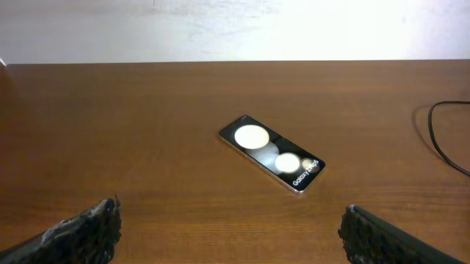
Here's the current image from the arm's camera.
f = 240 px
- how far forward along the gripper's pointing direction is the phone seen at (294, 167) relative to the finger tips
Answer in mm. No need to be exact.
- 218 millimetres
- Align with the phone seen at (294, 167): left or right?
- right
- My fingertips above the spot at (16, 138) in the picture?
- no
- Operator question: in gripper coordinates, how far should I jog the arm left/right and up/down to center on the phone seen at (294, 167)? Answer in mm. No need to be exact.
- right 86 millimetres / down 126 millimetres
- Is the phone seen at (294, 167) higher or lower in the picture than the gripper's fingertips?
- higher
